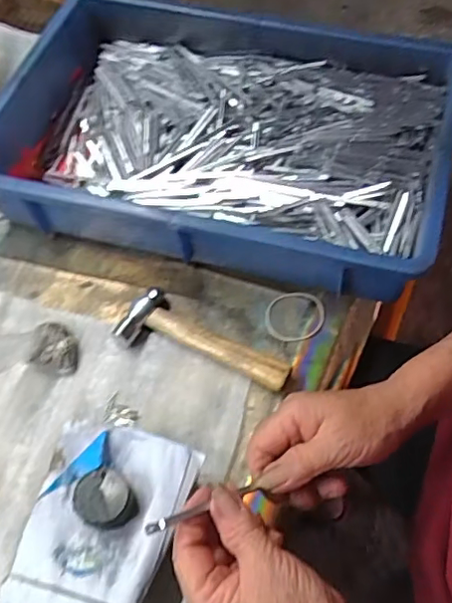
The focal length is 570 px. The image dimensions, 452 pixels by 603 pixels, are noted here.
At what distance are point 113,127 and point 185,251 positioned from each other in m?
0.178

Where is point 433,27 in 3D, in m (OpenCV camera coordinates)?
(0.492, -0.639, 1.380)

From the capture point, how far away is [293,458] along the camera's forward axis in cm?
33.2

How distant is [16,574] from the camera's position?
37.2 centimetres

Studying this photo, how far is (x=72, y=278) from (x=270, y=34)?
0.320m

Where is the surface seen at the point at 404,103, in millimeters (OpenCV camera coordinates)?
(175, -191, 566)

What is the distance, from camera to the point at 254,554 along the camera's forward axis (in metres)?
0.291

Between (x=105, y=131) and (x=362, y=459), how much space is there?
1.477 feet

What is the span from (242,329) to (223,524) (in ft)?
0.734

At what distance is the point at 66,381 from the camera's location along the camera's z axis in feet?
1.613

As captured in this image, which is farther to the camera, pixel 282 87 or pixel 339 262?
pixel 282 87

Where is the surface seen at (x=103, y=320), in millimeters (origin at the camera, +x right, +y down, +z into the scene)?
(-110, 19, 526)

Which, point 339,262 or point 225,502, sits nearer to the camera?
point 225,502

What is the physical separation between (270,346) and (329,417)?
0.163 metres

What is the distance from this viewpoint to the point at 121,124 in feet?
2.057

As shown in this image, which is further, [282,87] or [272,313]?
[282,87]

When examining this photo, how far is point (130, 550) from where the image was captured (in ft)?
1.229

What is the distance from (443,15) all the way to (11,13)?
965 millimetres

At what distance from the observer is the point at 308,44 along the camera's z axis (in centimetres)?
60.6

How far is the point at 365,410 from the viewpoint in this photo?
0.336 metres

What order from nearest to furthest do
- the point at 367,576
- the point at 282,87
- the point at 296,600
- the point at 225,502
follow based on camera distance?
the point at 296,600, the point at 225,502, the point at 282,87, the point at 367,576

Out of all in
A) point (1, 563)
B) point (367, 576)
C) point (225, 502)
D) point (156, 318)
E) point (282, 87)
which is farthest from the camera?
point (367, 576)

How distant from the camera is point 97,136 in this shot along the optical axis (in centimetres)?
62.4
